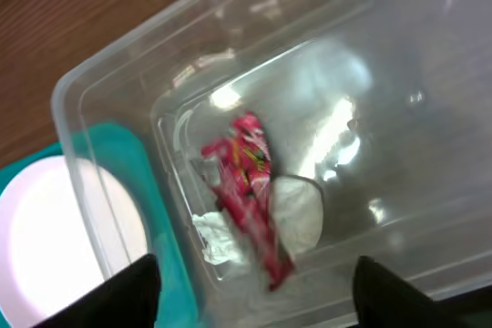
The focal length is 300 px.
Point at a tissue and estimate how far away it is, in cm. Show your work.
Location: (213, 240)
Edges: (209, 212), (225, 262)
Apparent size = sqrt((225 - 209)^2 + (262 - 212)^2) = 52 px
Physical size: about 4.1 cm
Distance = focal length * physical size / apparent size = 300 * 4.1 / 52 = 23.7 cm
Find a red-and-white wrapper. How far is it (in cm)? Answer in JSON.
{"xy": [244, 195], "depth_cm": 23.3}
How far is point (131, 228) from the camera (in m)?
0.265
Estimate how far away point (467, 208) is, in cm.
21.6
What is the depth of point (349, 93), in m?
0.237
